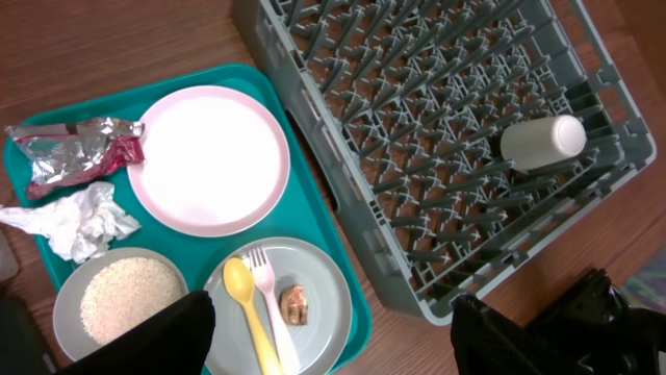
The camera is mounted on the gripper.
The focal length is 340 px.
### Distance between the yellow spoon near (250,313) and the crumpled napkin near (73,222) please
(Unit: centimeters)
approximately 21.2 cm

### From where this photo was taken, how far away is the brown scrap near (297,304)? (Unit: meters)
approximately 0.412 m

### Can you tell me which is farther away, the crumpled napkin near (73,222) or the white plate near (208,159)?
the white plate

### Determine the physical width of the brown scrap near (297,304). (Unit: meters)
approximately 0.035 m

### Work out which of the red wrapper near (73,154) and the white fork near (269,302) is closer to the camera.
the red wrapper

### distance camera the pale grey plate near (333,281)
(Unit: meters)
approximately 0.442 m

